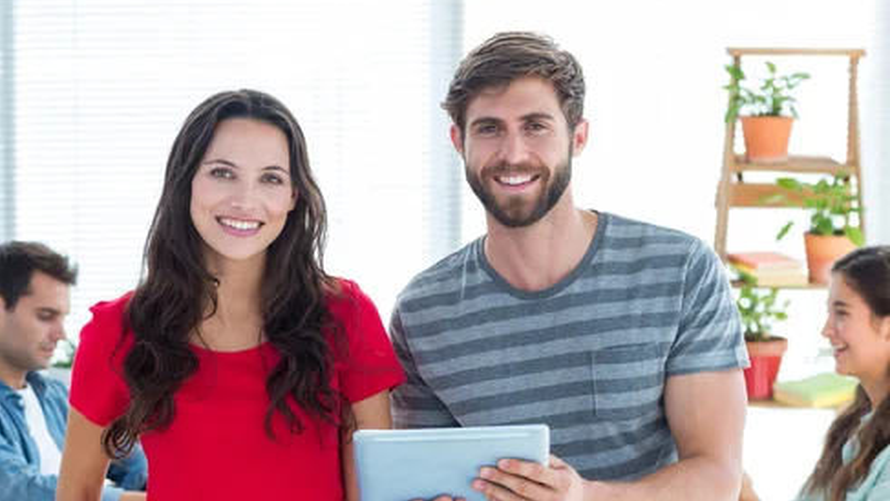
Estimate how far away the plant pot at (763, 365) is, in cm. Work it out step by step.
Endpoints: (767, 339), (764, 401)
Physical size ≈ 18.2 cm
Apparent size = √((767 − 764)² + (401 − 339)²) = 62 px
Focal length ≈ 1330 px
Distance = focal length × physical size / apparent size = 1330 × 18.2 / 62 = 390.4 cm
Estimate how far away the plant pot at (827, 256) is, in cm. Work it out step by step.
Endpoints: (824, 234), (824, 286)
Physical size ≈ 14.9 cm
Apparent size = 286 − 234 = 52 px
Distance = focal length × physical size / apparent size = 1330 × 14.9 / 52 = 381.1 cm
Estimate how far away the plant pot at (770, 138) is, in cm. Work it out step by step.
Endpoints: (739, 120), (793, 120)
Physical size ≈ 15.5 cm
Apparent size = 793 − 739 = 54 px
Distance = focal length × physical size / apparent size = 1330 × 15.5 / 54 = 381.8 cm
